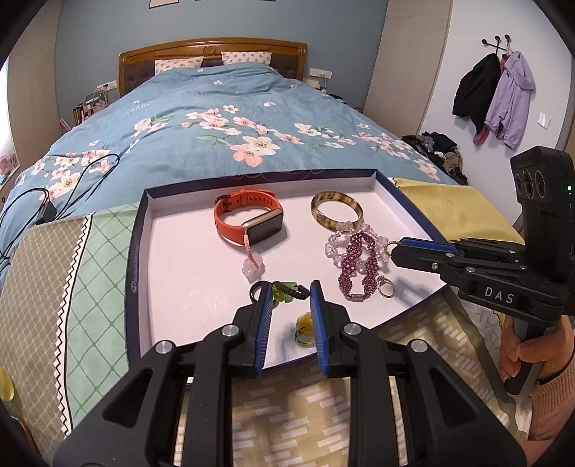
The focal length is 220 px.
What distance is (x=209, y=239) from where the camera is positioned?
19.7 cm

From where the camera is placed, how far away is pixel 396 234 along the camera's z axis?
0.808 feet

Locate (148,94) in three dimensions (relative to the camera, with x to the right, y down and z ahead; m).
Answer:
(-0.899, -0.874, 0.991)

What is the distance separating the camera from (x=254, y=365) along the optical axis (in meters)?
0.067

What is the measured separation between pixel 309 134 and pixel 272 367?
759 millimetres

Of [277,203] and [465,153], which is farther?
[465,153]

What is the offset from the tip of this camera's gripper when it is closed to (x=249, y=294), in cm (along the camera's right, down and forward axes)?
(-3.1, 1.4, 3.3)

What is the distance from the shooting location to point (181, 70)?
1.267 meters

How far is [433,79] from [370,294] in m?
2.137

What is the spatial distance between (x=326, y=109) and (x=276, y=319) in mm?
1130

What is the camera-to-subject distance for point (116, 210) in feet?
0.657

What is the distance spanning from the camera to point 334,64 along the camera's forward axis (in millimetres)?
1843

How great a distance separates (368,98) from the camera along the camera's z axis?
7.140ft

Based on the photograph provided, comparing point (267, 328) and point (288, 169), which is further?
point (288, 169)

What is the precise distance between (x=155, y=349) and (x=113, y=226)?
0.195m

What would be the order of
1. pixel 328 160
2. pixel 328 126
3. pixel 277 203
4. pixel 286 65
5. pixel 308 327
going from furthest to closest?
pixel 286 65 → pixel 328 126 → pixel 328 160 → pixel 277 203 → pixel 308 327

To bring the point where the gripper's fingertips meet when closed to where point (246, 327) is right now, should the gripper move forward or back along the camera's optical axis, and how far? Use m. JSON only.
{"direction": "back", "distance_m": 0.045}

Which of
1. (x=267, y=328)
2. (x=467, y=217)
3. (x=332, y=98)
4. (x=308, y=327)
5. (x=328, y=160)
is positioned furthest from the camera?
(x=332, y=98)

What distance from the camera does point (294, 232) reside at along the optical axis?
0.220 metres

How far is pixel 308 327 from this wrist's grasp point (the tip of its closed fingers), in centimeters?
3.6

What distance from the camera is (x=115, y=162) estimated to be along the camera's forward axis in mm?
452

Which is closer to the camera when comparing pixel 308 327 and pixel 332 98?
pixel 308 327

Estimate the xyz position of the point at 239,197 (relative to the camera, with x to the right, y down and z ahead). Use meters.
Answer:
(-0.053, -0.036, 0.227)

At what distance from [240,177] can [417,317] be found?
228 mm

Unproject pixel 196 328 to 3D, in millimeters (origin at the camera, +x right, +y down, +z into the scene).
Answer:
(-67, 70, 138)

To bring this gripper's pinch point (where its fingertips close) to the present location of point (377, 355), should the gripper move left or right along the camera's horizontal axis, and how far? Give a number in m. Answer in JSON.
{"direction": "right", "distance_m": 0.030}

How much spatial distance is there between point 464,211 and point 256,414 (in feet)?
1.462
